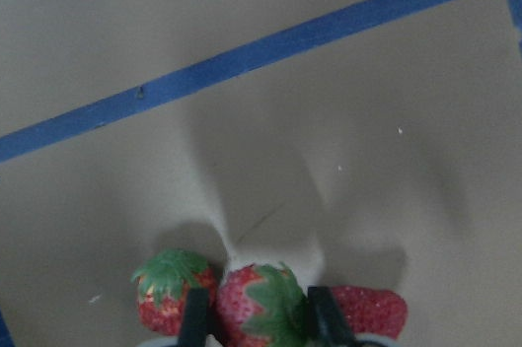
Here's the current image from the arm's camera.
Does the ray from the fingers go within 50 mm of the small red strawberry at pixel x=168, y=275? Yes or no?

Yes.

